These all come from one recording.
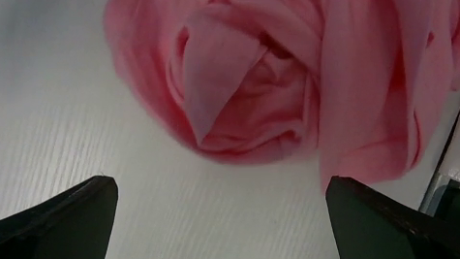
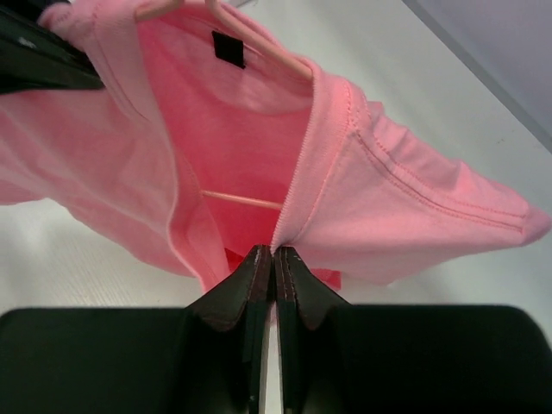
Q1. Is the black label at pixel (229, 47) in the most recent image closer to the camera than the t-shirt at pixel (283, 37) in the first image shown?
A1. Yes

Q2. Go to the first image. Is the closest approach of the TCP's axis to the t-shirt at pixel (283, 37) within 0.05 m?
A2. Yes

